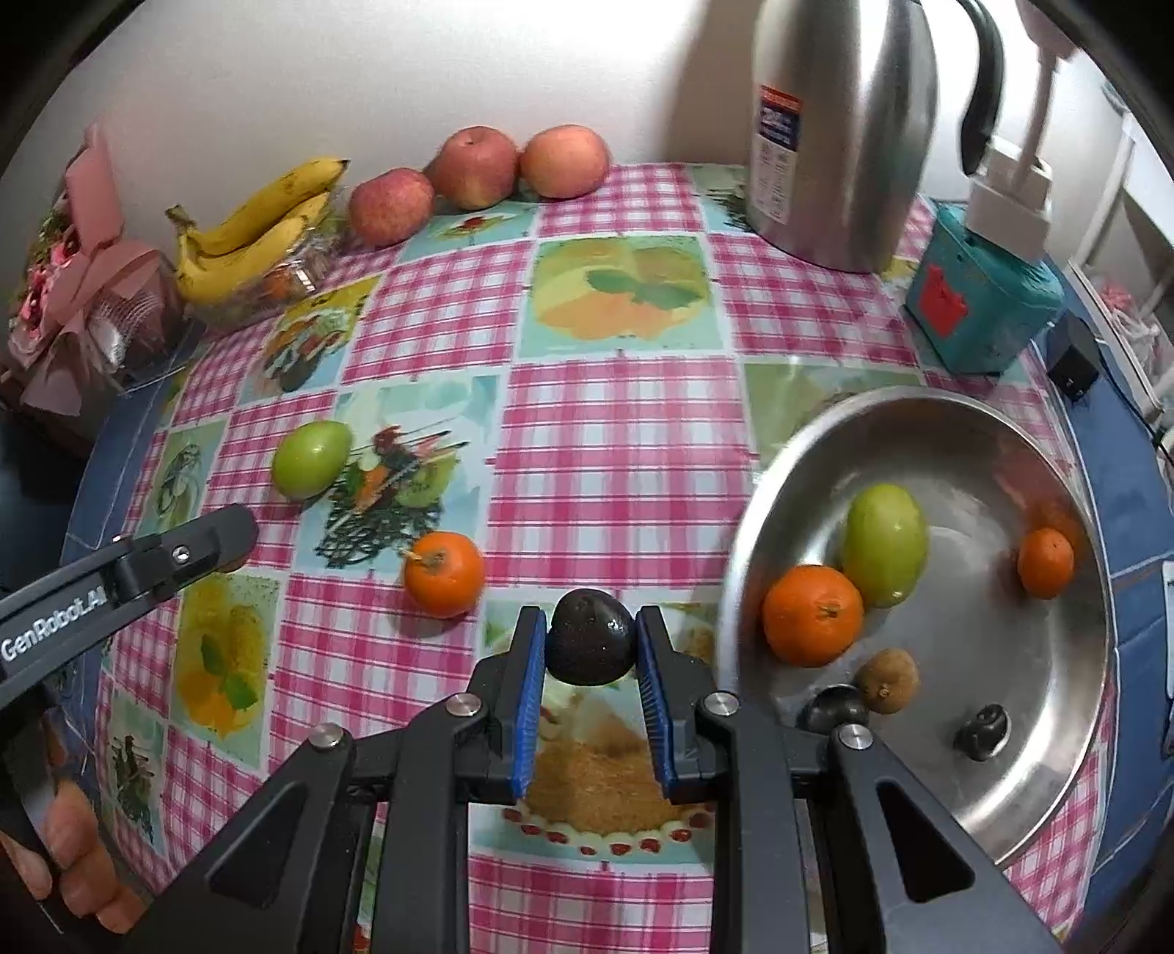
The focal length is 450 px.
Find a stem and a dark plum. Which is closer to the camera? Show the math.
Stem: at (431, 561), depth ≈ 17.2 cm
Dark plum: at (591, 637), depth ≈ 11.6 cm
Compare the depths: 11.6 < 17.2
Closer: dark plum
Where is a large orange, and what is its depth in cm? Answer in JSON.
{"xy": [813, 615], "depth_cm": 14.1}
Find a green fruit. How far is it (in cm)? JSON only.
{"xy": [885, 545], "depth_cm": 14.4}
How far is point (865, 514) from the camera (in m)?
0.153
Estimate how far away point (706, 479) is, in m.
0.201
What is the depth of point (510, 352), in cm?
24.7
